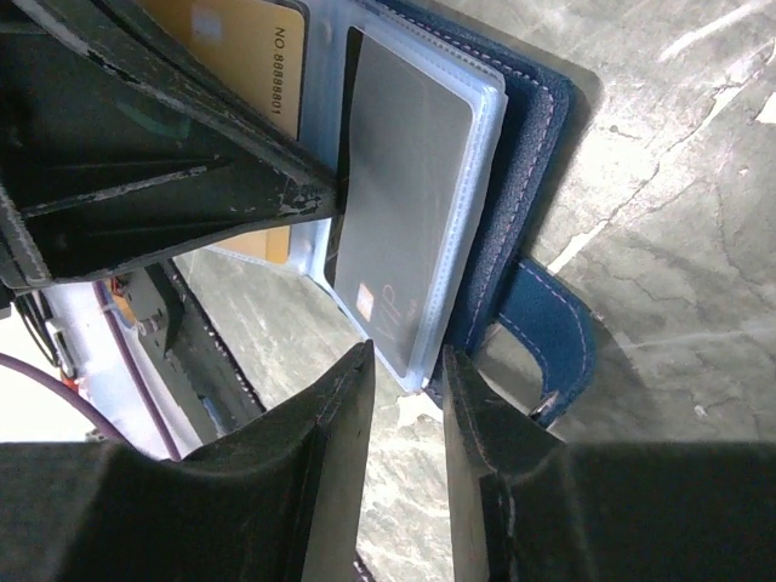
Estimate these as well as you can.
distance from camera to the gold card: 143 mm.
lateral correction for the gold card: Left.
